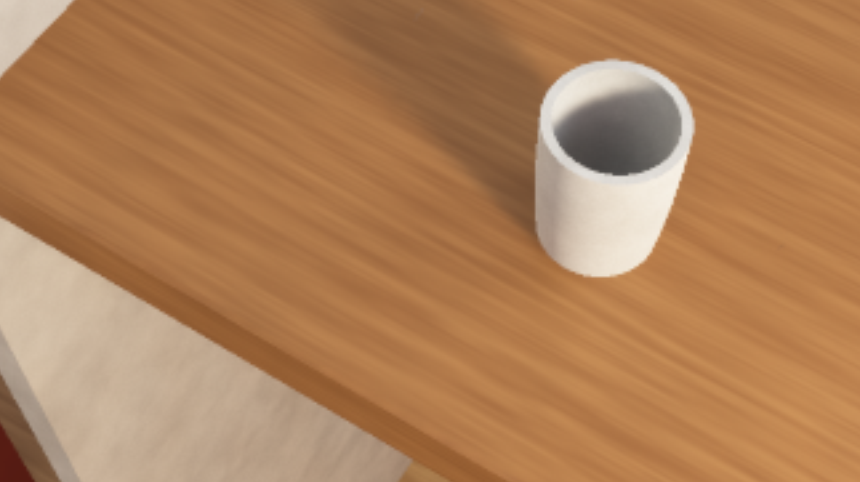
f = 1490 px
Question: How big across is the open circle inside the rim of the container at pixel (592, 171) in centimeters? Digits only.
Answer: 3.9

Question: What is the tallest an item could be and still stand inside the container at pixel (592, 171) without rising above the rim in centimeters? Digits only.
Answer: 5.5

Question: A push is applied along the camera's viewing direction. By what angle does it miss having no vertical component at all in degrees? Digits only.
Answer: 58

